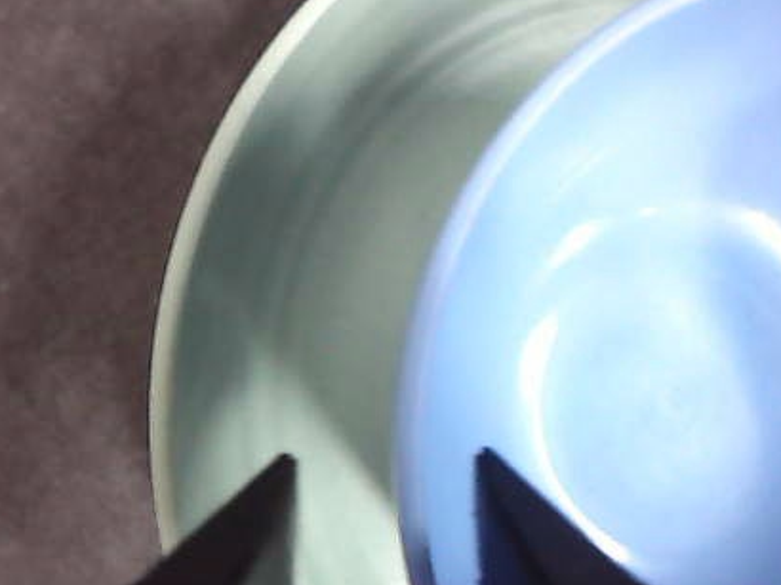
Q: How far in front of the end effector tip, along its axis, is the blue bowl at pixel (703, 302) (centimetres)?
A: 5.0 centimetres
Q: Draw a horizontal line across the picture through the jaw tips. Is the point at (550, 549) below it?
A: yes
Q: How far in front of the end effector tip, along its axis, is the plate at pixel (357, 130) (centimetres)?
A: 5.0 centimetres
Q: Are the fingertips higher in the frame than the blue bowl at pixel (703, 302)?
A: no
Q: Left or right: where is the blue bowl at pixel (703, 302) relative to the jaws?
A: right
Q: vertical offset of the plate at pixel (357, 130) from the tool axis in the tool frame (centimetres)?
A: 4.0 centimetres up
